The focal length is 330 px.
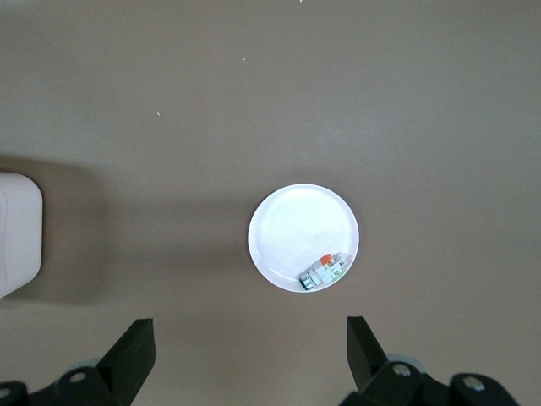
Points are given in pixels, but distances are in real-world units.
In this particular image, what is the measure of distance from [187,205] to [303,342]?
0.32m

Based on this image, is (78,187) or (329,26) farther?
(78,187)

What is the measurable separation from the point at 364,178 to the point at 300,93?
176mm

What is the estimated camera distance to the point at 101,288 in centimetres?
58.2

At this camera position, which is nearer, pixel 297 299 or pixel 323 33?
pixel 323 33

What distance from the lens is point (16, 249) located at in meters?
0.50

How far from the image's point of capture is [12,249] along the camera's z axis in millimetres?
489

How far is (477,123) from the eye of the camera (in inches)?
20.86

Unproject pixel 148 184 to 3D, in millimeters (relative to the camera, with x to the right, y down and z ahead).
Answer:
(-212, -33, 558)

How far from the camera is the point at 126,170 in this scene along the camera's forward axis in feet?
1.83

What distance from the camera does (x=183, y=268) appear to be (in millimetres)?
573

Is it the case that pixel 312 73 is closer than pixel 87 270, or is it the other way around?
pixel 312 73

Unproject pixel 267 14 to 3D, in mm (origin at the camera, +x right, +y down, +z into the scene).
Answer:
(-8, -304, 521)

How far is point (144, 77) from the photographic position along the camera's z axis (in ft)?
1.76

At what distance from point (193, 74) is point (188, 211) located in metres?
0.23

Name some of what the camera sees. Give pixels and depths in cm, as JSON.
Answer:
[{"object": "box", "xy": [16, 233], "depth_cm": 49.5}]

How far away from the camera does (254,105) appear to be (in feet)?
1.76

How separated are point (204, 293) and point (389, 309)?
32.5cm
